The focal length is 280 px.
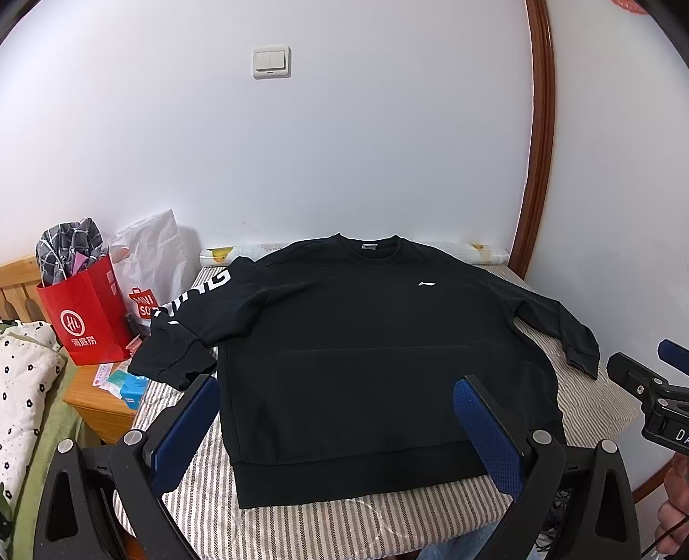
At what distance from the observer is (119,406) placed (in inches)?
17.21

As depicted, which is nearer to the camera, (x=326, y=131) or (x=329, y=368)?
(x=329, y=368)

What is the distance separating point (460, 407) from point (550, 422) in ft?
1.230

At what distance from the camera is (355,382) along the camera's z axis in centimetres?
37.1

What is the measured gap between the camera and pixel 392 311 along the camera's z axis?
1.790 ft

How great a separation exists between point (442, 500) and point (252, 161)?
2.355ft

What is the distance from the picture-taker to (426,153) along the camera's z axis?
65.4 cm

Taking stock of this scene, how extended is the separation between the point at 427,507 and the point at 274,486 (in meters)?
0.167

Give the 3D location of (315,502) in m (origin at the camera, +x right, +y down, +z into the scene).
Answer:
(-0.029, 0.228, 0.225)

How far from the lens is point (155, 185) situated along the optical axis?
1.868ft

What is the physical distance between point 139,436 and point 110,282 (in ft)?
2.339

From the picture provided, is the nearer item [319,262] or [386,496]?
[386,496]

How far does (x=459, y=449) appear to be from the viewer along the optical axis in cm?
27.8

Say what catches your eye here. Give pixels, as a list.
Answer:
- red bag (89, 317)

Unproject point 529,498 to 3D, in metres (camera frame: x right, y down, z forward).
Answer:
(0.045, 0.051, 0.040)

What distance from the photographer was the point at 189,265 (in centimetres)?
64.7

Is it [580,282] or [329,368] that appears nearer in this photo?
[329,368]

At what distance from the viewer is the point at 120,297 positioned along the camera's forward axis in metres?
0.569
